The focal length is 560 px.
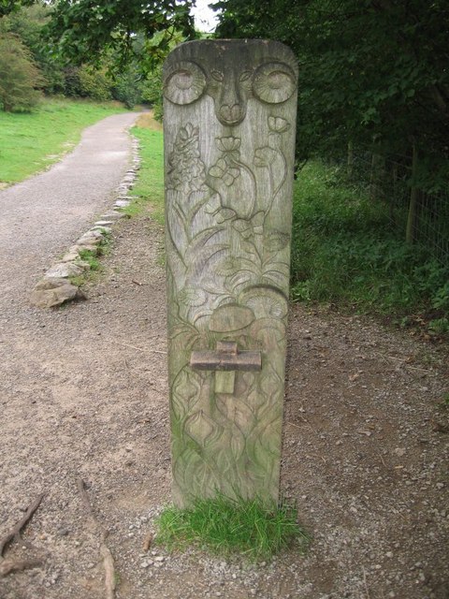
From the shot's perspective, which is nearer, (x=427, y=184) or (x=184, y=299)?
(x=184, y=299)

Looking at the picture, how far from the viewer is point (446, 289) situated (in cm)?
461

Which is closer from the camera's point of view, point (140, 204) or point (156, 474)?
point (156, 474)

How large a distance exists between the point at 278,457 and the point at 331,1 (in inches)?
166

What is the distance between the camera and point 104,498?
2.73 m

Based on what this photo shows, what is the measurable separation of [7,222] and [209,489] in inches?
284

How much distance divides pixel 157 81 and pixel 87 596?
15.4m

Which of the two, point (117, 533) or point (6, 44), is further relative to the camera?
point (6, 44)

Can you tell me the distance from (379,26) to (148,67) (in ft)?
10.5

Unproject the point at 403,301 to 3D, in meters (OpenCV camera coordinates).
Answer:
(1.55, 0.02, 4.86)

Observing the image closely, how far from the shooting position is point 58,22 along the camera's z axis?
16.2 feet

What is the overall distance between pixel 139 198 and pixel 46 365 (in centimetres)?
644

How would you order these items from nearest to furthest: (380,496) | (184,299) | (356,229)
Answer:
(184,299)
(380,496)
(356,229)

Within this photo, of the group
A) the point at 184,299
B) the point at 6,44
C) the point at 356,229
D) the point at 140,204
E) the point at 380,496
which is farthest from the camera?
the point at 6,44

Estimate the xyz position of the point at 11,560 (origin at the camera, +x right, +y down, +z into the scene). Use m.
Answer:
(-0.87, 1.07, 2.31)

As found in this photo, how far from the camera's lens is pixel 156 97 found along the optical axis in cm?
1576

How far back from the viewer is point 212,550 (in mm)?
2314

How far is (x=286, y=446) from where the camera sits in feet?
10.3

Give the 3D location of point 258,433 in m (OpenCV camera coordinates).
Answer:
(0.14, 0.55, 2.29)

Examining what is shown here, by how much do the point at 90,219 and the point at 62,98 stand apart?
1081 inches

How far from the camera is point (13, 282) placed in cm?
591

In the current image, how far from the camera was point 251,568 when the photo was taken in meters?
2.25

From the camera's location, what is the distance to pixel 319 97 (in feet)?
15.2
